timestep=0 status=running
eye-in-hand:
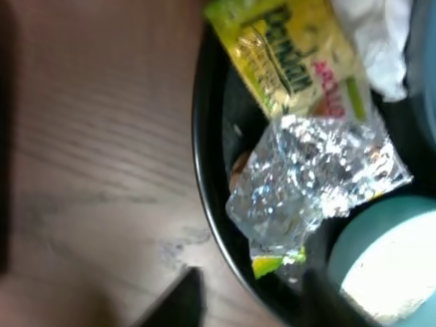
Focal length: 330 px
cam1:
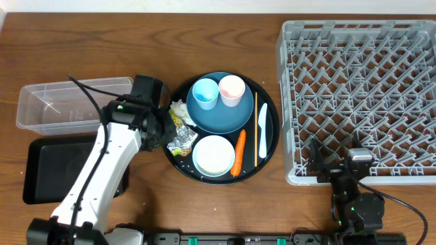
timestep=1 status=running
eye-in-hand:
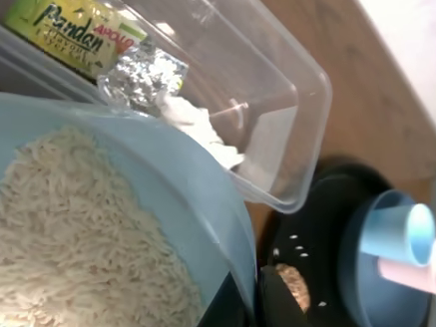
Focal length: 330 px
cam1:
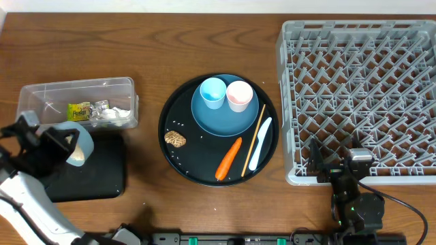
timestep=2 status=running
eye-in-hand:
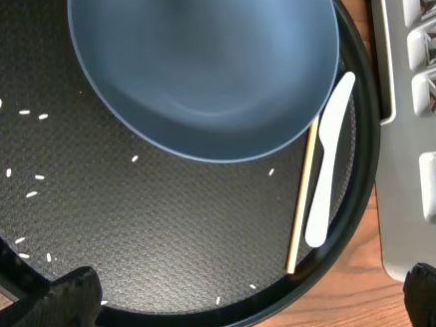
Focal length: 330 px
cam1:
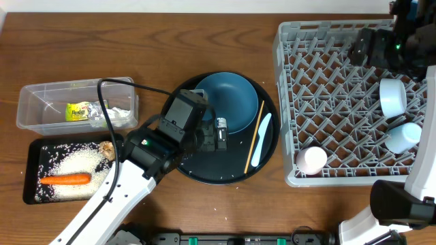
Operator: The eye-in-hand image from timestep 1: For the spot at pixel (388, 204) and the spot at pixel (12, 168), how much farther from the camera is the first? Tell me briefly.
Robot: Around 30 cm deeper.
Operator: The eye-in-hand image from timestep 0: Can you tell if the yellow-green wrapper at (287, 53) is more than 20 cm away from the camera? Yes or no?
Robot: No
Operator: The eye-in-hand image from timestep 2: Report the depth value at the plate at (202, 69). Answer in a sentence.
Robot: I'd say 28 cm.
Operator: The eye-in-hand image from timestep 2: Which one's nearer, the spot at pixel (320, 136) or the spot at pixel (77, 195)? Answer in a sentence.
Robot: The spot at pixel (77, 195) is nearer.
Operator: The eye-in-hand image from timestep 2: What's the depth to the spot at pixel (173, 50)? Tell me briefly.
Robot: About 28 cm.
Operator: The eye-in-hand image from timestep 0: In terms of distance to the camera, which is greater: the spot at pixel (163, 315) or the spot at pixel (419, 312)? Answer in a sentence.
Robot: The spot at pixel (419, 312) is deeper.
